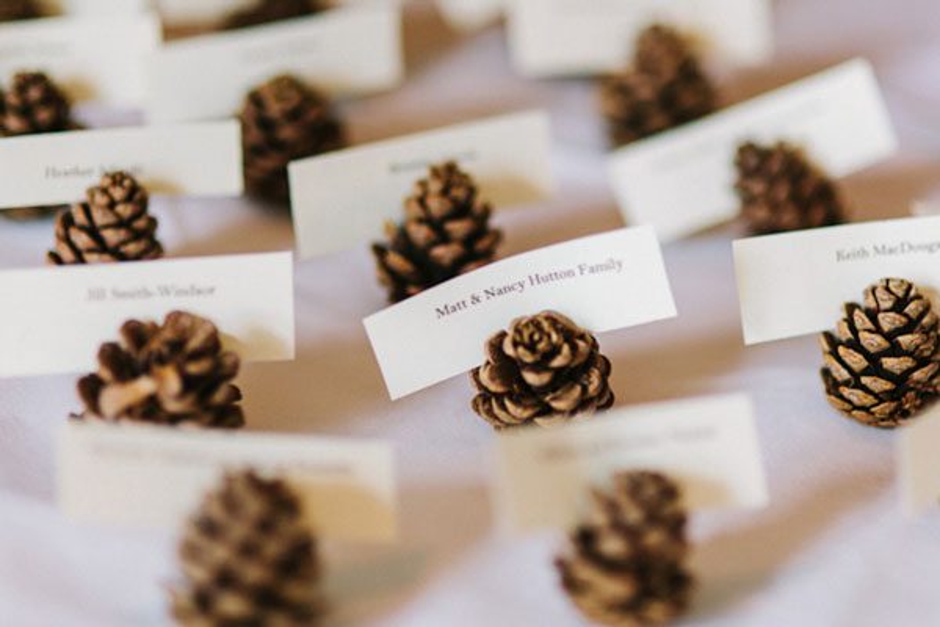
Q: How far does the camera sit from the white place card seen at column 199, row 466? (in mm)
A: 391
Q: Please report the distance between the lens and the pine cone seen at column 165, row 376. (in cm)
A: 41.1
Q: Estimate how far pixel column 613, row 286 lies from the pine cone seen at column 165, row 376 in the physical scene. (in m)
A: 0.126
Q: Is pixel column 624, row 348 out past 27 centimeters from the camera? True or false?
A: True
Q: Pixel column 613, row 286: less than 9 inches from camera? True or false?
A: False
